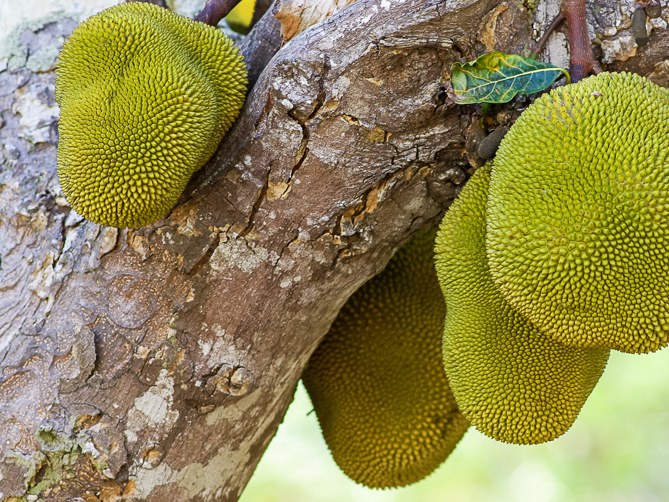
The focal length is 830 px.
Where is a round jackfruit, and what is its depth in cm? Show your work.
Location: (601, 215)
Endpoints: (591, 78), (611, 347)
Size in pixels = sqrt((611 - 591)**2 + (347 - 78)**2) = 270 px
Real size ~ 25.1 cm
Depth = focal length * real size / size in pixels = 830 * 25.1 / 270 = 77.2 cm
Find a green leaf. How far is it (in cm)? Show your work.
Location: (500, 78)
Endpoints: (452, 83), (567, 72)
Size in pixels = sqrt((567 - 452)**2 + (83 - 72)**2) = 116 px
Real size ~ 11.7 cm
Depth = focal length * real size / size in pixels = 830 * 11.7 / 116 = 83.7 cm
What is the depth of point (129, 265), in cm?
90.3
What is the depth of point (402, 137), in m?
0.86
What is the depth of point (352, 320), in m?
1.10
